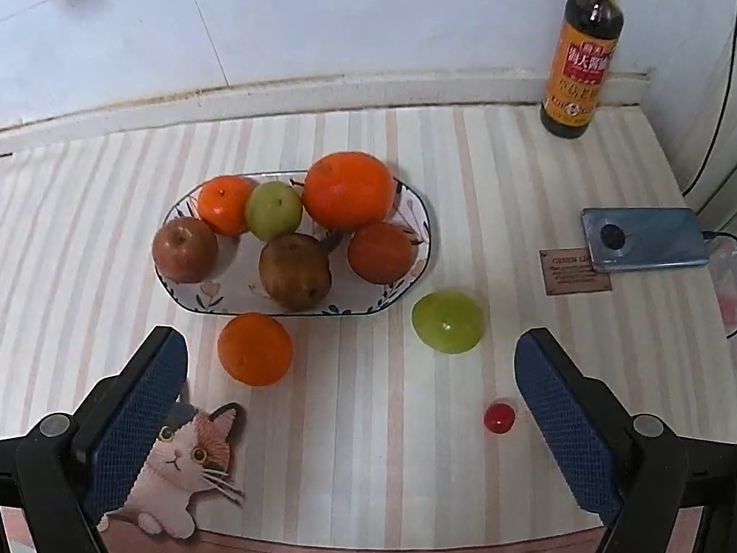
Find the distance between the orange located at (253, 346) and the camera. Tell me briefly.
I'd estimate 34.9 centimetres.
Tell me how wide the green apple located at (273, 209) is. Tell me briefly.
5.5 centimetres wide.
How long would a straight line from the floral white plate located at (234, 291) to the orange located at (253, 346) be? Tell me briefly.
That's roughly 8.9 centimetres.
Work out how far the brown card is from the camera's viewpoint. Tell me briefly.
Approximately 40.6 centimetres.
